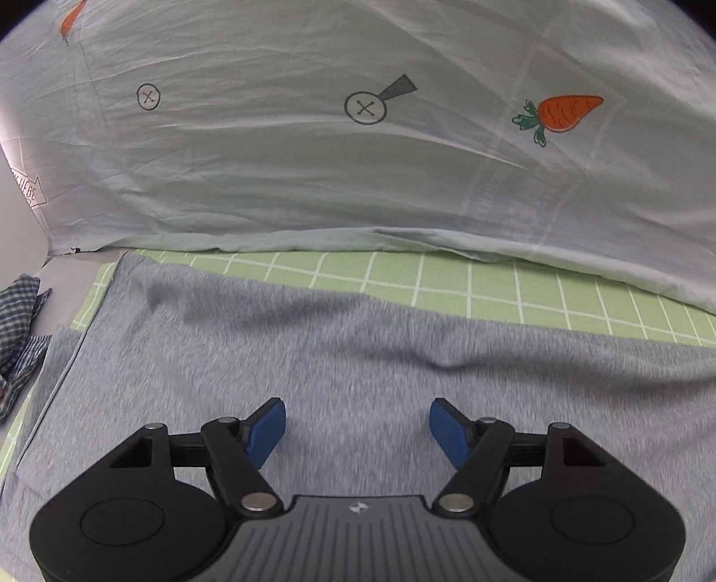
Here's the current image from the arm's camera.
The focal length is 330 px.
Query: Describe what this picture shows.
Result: A black gripper with blue fingertips faces a spread-out piece of grey fabric lying on a green cloth with white lines, with a white sheet printed with carrots behind it.
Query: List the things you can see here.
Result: Grey fabric, green checked cloth, white printed sheet, dark checked cloth, black gripper
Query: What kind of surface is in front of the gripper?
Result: It is a flat surface covered with layers of fabric, with a white printed sheet hanging or standing behind it.
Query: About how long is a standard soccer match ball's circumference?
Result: About 70 centimetres
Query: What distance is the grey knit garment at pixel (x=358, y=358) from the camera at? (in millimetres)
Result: Approximately 176 mm
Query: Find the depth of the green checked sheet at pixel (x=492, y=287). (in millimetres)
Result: Approximately 203 mm
